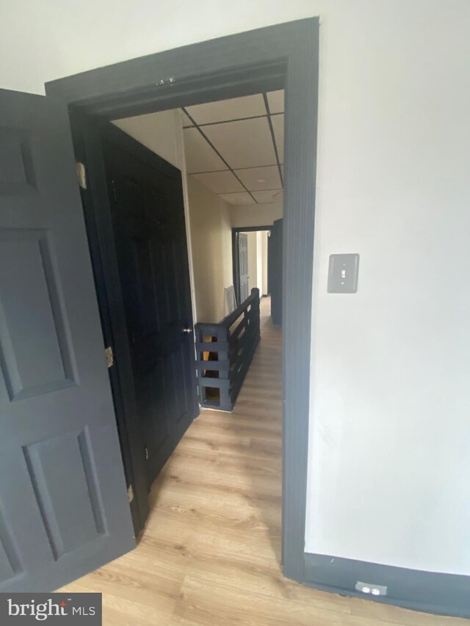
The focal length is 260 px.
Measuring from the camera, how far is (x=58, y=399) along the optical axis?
3.43 ft

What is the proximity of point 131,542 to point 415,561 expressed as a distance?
52.5 inches

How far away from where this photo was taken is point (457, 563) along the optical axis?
104cm

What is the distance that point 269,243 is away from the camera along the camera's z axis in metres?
5.57

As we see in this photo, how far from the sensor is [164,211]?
6.04 feet

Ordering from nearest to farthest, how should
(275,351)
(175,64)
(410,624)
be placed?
1. (175,64)
2. (410,624)
3. (275,351)

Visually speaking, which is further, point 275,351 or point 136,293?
point 275,351

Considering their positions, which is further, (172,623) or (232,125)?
(232,125)

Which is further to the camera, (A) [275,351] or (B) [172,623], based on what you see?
(A) [275,351]

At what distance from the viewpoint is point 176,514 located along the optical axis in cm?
156

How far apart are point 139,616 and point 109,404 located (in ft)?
2.97

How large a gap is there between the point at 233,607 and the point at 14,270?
1.64m

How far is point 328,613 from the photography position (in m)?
1.09

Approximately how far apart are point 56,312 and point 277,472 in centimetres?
175

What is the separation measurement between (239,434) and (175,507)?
78cm

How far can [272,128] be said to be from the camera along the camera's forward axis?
207 cm

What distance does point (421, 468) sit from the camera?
99 cm

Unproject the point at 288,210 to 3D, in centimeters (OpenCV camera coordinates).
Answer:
(19, -35, 89)

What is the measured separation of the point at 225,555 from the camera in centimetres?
133

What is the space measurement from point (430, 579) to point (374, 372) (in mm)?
955

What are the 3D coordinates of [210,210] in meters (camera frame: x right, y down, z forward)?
(-0.37, -1.54, 3.88)

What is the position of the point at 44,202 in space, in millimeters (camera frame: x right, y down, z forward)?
(-706, -408, 954)

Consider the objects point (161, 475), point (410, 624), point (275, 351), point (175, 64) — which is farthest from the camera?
point (275, 351)
